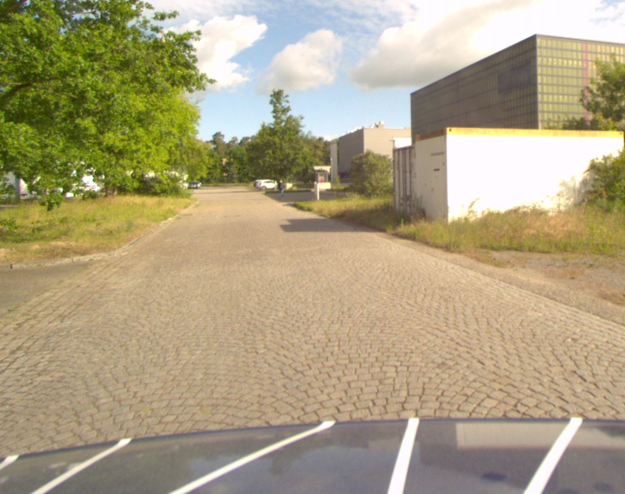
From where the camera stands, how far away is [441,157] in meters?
12.6

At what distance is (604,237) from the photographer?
31.1 feet

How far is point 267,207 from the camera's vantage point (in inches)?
1209

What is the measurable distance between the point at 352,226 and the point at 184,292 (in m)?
8.97

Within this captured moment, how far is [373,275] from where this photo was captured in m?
8.20

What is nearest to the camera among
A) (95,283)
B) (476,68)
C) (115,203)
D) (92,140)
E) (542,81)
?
(95,283)

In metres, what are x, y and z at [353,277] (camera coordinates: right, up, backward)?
(0.77, -0.50, -8.17)

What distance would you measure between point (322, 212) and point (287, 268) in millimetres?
12997

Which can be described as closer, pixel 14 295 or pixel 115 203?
pixel 14 295

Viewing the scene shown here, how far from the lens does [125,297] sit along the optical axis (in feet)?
27.0

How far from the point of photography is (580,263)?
7.79m

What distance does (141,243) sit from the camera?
1441 cm

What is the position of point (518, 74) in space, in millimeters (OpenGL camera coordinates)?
(13912, 11491, -29284)

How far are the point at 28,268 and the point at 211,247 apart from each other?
374 centimetres

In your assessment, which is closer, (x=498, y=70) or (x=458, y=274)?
(x=458, y=274)

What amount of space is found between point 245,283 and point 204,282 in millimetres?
848

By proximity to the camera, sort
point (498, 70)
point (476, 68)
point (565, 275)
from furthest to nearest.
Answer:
point (476, 68), point (498, 70), point (565, 275)

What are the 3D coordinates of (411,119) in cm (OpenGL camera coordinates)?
(1088, 1353, -4952)

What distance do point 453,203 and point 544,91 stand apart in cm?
2016

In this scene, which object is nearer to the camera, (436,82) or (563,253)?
(563,253)

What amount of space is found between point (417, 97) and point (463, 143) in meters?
38.1

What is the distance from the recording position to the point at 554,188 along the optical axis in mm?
12863

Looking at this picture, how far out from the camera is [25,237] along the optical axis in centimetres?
1379
